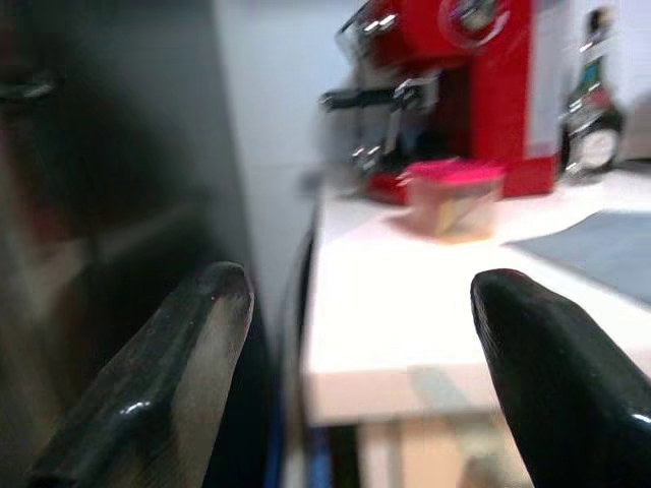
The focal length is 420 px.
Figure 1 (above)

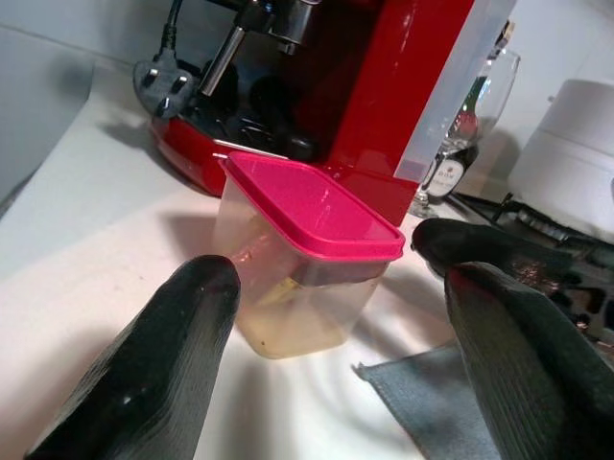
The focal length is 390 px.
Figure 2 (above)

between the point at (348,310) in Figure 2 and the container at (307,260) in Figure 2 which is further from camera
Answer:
The point at (348,310) in Figure 2
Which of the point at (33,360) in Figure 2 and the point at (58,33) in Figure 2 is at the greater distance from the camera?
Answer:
The point at (58,33) in Figure 2
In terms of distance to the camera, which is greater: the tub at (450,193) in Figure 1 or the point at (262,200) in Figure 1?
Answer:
The point at (262,200) in Figure 1
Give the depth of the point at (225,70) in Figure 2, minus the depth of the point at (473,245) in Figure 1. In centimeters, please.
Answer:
-10.1 cm
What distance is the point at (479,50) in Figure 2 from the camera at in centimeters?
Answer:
Roughly 33.2 cm
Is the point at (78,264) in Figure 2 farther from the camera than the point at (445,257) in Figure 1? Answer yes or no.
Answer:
No
